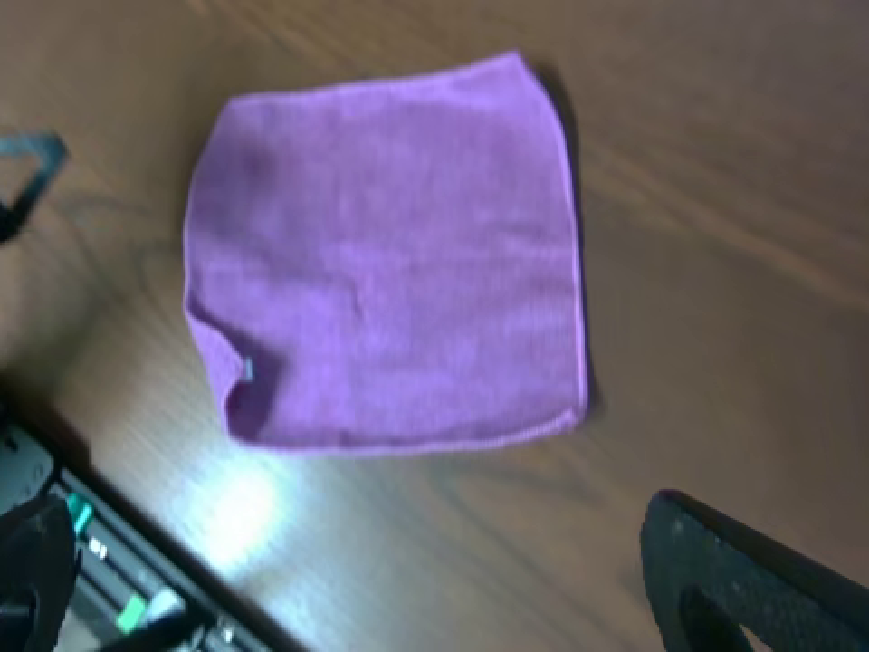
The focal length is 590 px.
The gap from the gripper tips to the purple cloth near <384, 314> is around 14 inches.
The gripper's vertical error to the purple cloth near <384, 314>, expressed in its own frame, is 4 inches down.
